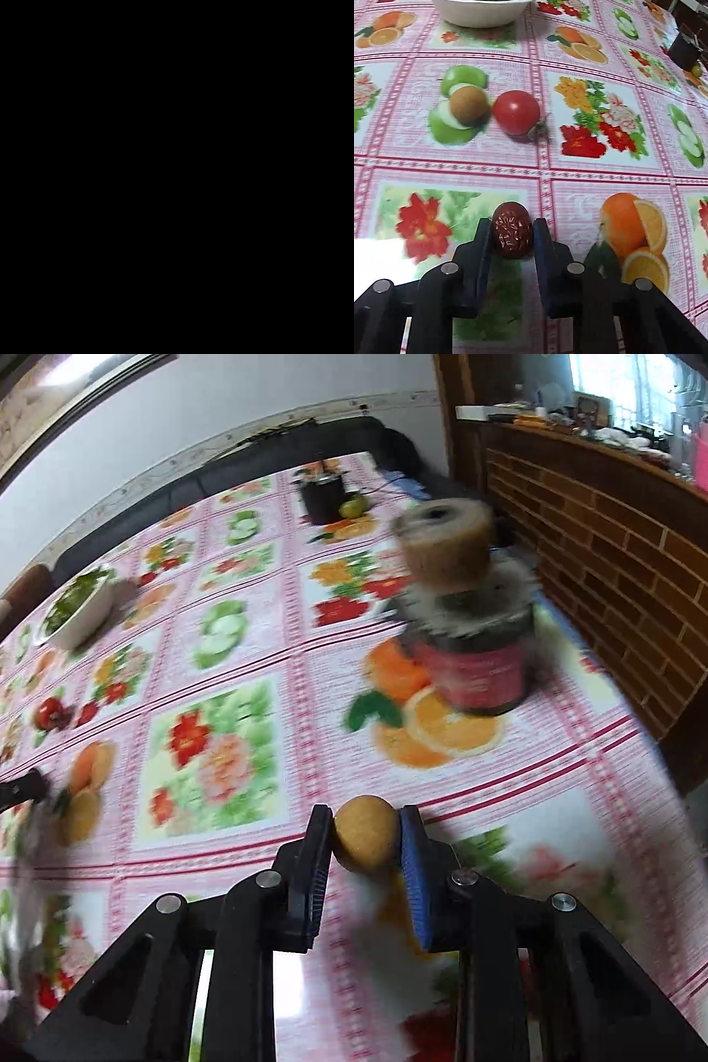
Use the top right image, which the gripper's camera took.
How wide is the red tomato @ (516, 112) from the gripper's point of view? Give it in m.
0.035 m
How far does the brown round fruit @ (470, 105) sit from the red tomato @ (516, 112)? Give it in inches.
1.3 in
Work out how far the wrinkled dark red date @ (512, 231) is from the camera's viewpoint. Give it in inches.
4.3 in
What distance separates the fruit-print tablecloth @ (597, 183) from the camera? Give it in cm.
15.4 cm
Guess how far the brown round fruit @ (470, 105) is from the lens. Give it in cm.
14.9 cm
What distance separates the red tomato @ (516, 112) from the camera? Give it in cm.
14.3 cm
